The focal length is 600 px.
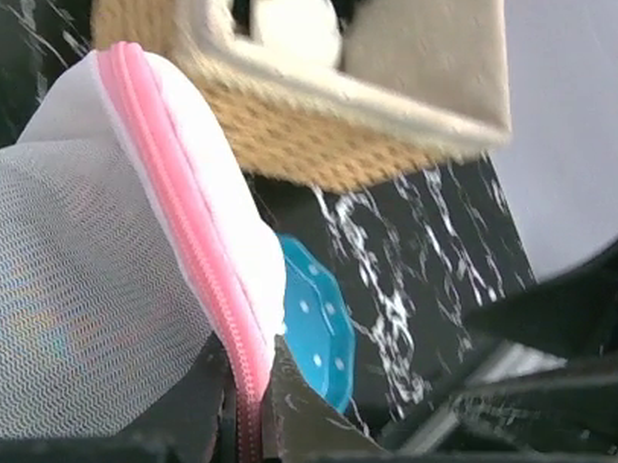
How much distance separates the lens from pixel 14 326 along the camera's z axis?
120 mm

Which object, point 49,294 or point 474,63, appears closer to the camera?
point 49,294

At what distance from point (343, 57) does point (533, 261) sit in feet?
1.249

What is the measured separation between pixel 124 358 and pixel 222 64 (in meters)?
0.215

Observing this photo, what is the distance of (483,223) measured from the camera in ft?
2.346

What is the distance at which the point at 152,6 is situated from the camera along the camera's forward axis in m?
0.359

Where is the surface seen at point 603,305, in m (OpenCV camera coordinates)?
(0.164, 0.042, 0.341)

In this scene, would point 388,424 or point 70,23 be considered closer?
point 70,23

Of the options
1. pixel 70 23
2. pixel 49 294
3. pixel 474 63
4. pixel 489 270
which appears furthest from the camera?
pixel 489 270

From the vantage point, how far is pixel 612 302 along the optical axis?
1.113 feet

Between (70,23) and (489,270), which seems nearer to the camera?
(70,23)

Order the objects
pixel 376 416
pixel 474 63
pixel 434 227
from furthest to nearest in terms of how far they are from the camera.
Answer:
pixel 434 227 > pixel 376 416 > pixel 474 63

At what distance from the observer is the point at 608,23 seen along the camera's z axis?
65.0 cm

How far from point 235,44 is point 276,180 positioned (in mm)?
236

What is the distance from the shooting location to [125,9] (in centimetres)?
39.5

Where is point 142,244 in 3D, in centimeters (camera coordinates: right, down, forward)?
(-3.7, 0.3, 12.9)

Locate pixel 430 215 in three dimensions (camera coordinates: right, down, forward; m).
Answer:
(0.129, -0.016, 0.654)

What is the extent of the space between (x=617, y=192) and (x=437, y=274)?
0.241 metres

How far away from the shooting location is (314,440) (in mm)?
82

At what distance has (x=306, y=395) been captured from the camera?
0.334ft

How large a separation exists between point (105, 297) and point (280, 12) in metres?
0.399

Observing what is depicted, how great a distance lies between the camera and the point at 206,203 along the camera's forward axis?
101 millimetres
